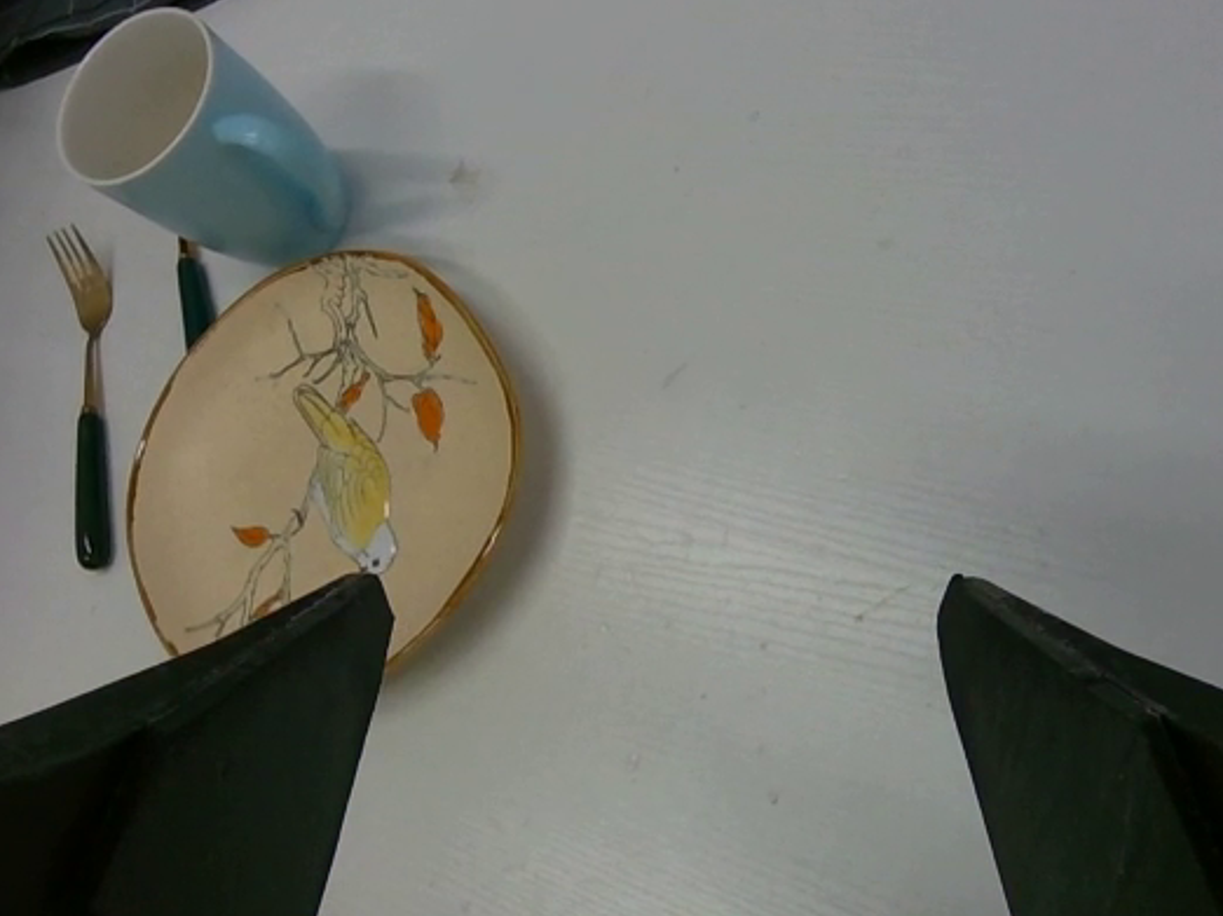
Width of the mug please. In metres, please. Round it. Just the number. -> 0.07
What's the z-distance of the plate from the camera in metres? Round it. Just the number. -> 0.41
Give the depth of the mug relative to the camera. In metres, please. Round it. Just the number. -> 0.37
